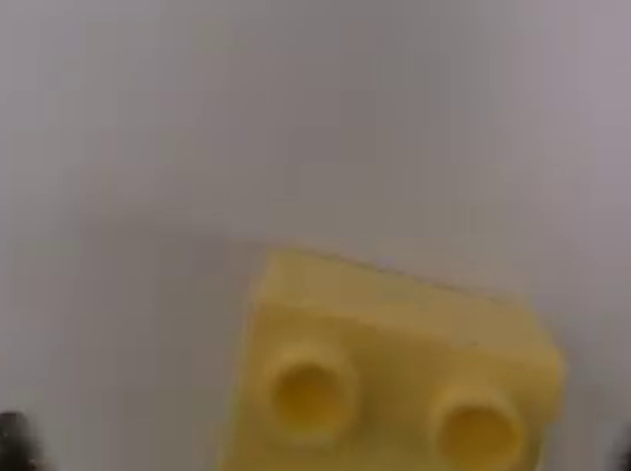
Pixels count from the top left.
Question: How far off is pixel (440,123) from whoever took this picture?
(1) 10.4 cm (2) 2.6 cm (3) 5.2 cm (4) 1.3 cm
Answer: 1

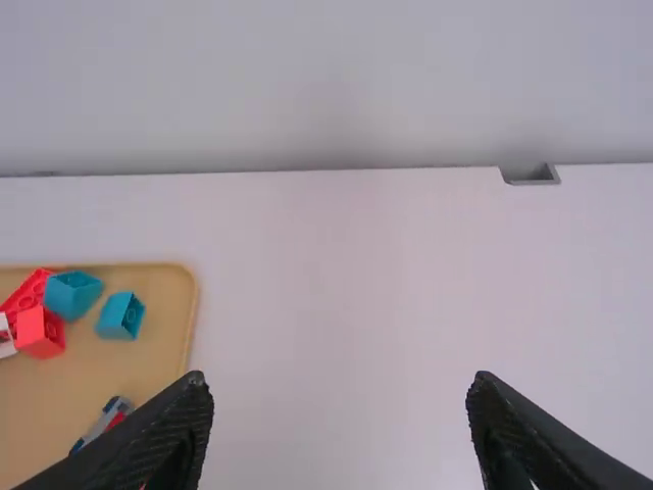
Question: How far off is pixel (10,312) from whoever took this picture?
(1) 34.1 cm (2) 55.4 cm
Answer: 1

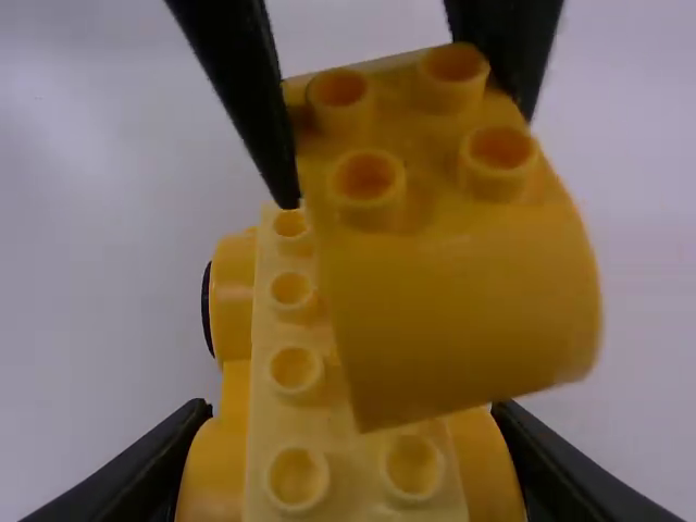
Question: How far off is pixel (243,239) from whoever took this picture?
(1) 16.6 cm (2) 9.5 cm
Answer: 2

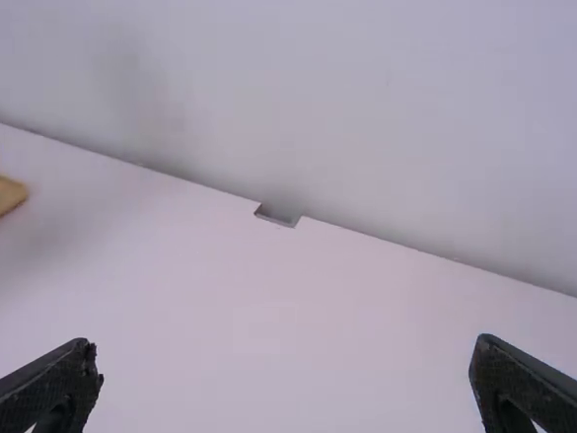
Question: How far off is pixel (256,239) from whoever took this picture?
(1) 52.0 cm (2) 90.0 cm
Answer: 1

